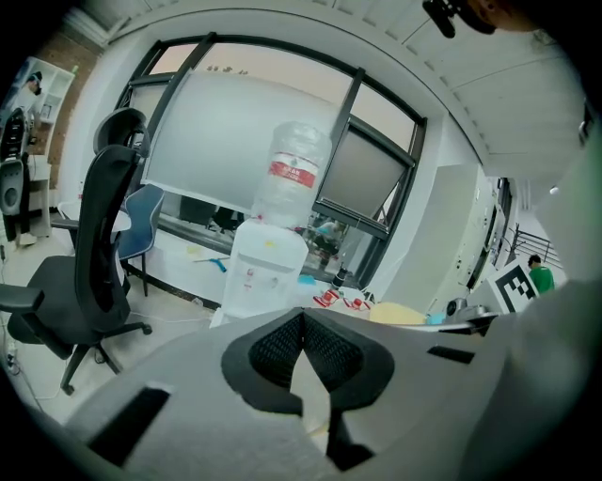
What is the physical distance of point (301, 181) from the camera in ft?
1.755

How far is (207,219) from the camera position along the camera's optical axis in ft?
4.232

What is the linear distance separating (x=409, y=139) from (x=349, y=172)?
92.5 centimetres

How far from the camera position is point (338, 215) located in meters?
1.207

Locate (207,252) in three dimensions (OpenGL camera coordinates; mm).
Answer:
(-747, -120, -1030)

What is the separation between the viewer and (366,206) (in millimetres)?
1325

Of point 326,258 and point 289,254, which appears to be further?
point 326,258

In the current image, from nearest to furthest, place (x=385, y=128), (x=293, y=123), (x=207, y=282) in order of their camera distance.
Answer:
(x=293, y=123)
(x=207, y=282)
(x=385, y=128)

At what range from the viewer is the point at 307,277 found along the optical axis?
127.2cm

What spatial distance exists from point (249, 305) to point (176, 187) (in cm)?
125.8

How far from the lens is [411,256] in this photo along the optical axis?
1.030m

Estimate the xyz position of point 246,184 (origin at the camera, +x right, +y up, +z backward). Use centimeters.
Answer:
(-44.0, 44.4, -110.4)

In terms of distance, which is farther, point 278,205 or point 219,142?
point 219,142

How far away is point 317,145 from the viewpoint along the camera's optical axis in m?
0.508

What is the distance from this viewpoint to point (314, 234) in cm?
134.8

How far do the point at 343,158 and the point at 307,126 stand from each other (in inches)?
32.32

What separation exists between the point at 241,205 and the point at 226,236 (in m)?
0.435

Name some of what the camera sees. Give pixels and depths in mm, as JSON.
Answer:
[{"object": "dispenser", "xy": [266, 269], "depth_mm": 585}]
